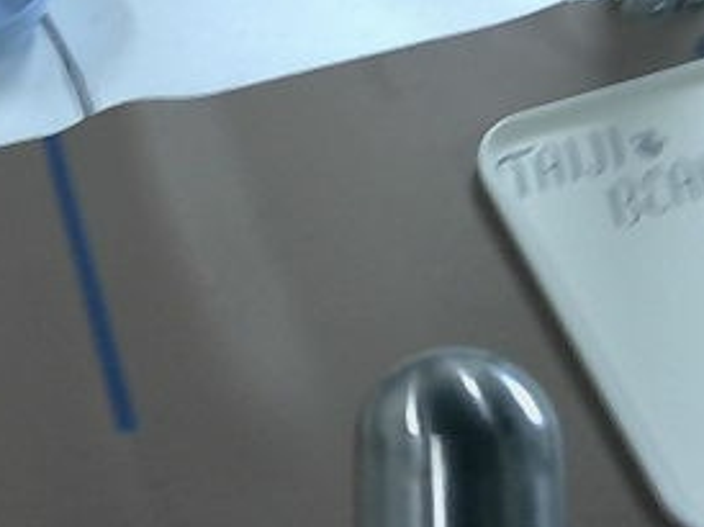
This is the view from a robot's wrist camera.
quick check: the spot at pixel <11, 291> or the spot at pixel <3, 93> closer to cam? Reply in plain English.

Measured from the camera, the closer of the spot at pixel <11, 291> and the spot at pixel <3, 93> is the spot at pixel <11, 291>.

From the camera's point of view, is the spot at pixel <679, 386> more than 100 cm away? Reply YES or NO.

NO.

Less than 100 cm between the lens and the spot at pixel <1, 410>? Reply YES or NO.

YES.

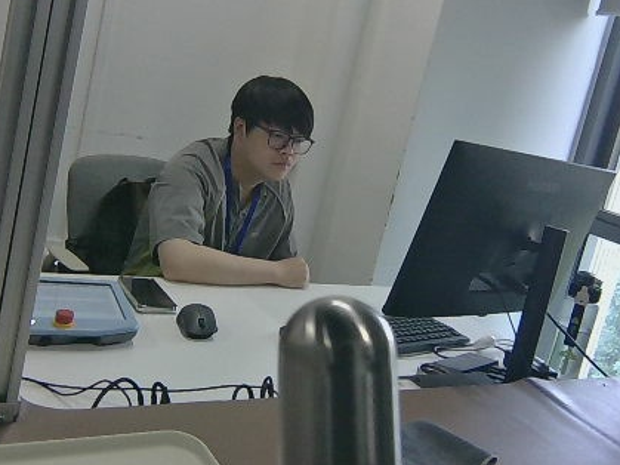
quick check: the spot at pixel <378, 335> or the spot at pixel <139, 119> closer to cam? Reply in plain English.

Measured from the camera, the closer of the spot at pixel <378, 335> and the spot at pixel <139, 119> is the spot at pixel <378, 335>.

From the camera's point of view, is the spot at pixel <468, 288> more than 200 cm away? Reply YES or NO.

NO.

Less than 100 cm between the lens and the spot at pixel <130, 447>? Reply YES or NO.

YES.

